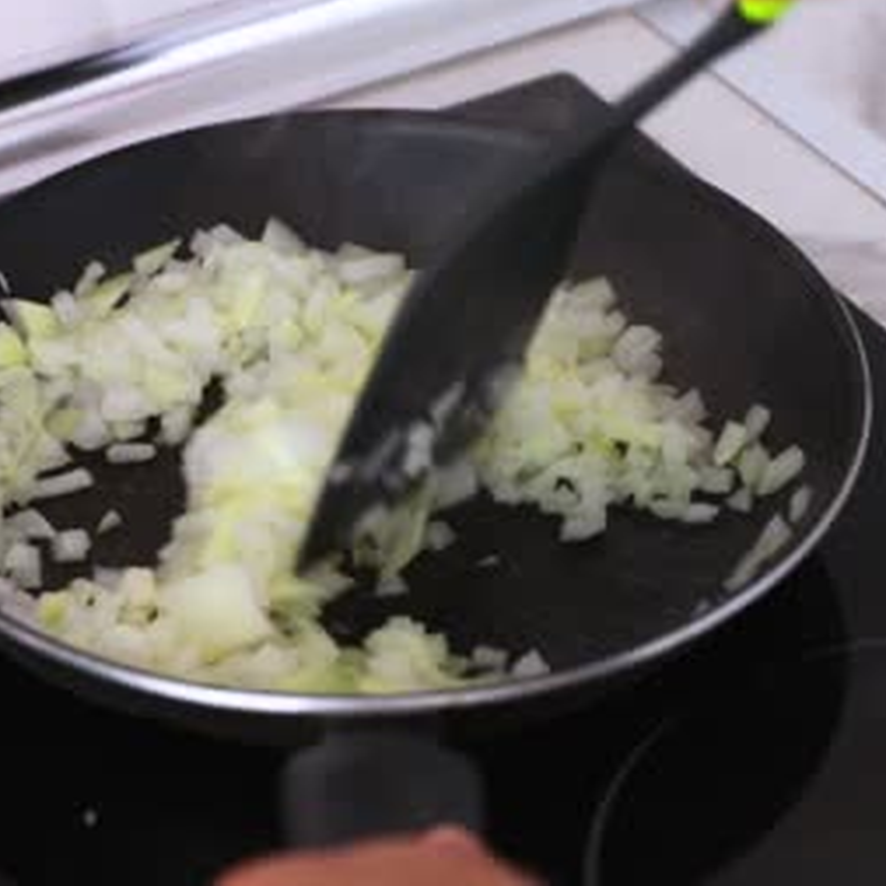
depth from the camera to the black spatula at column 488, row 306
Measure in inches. 31.3 inches
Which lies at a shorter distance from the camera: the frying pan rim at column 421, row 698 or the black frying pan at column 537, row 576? the frying pan rim
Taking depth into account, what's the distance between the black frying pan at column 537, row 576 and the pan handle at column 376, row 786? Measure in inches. 5.8 inches
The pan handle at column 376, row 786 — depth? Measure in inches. 28.4 inches
